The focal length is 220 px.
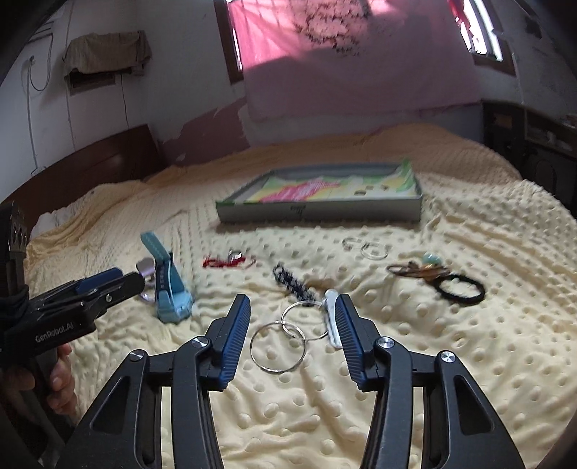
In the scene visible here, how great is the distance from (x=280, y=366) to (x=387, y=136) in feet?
3.19

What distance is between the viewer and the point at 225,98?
1.17 metres

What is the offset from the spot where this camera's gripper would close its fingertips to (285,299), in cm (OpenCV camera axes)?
(-0.6, 1.6, 7.4)

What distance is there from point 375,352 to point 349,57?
127.2cm

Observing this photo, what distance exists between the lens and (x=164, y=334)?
0.611 feet

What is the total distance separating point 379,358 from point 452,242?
0.747ft

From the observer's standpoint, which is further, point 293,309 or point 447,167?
point 447,167

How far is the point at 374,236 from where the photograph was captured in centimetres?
25.3

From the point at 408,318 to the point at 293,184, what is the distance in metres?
0.43

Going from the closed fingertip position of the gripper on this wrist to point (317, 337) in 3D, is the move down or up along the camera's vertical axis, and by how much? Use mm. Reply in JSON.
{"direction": "down", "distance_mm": 37}

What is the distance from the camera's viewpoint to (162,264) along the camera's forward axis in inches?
8.98

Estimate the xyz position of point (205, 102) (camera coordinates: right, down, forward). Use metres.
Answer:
(-0.580, -0.966, 1.214)

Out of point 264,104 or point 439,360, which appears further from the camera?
point 264,104

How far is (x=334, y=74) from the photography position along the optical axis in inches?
35.33

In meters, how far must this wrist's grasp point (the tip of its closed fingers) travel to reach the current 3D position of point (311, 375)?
0.06

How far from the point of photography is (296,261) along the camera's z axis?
244 millimetres

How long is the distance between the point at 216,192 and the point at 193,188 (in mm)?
184

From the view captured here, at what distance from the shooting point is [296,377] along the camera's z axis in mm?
137

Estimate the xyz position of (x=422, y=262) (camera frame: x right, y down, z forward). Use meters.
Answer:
(0.131, 0.019, 0.193)

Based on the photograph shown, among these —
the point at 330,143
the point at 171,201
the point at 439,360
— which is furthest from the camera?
the point at 330,143

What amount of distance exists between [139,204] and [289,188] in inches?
24.33

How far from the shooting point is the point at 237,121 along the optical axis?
1.24 m

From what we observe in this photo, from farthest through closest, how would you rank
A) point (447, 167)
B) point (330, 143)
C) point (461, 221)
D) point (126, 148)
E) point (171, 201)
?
1. point (126, 148)
2. point (330, 143)
3. point (171, 201)
4. point (447, 167)
5. point (461, 221)

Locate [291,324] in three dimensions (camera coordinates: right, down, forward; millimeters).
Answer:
(1, 67, 177)

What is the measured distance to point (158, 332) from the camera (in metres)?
0.19

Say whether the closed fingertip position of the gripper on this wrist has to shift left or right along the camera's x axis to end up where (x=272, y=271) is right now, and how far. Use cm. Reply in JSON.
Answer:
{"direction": "left", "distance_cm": 2.1}
